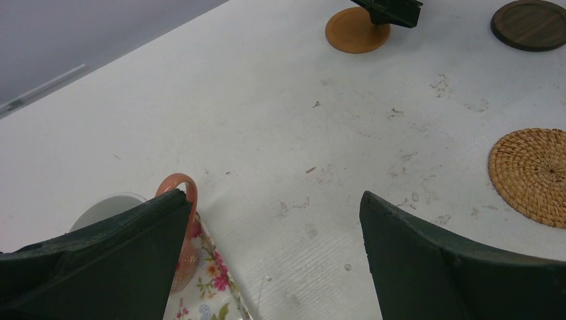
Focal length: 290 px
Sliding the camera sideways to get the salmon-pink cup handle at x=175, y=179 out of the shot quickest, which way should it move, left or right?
right
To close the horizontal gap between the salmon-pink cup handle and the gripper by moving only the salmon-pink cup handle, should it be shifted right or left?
right
